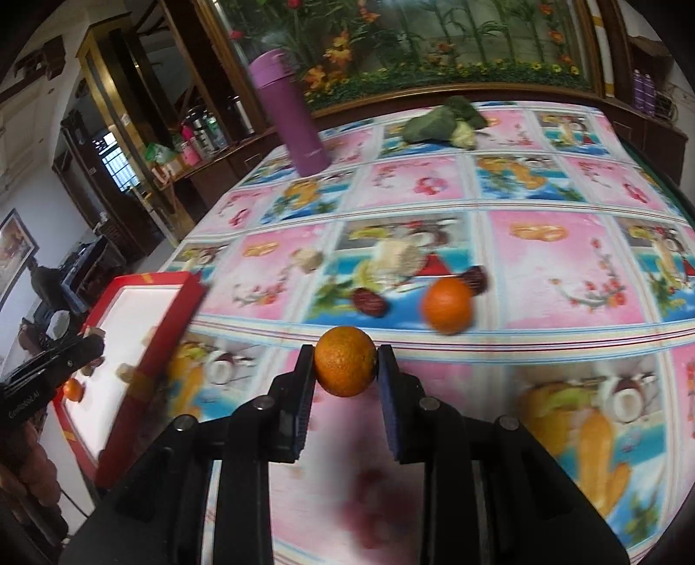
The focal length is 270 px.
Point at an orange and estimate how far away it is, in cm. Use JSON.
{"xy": [343, 353], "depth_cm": 10.2}
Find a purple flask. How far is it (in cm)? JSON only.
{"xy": [273, 77], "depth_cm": 28.7}
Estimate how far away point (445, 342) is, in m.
0.151
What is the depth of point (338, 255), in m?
0.241
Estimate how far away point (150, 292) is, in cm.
31.1
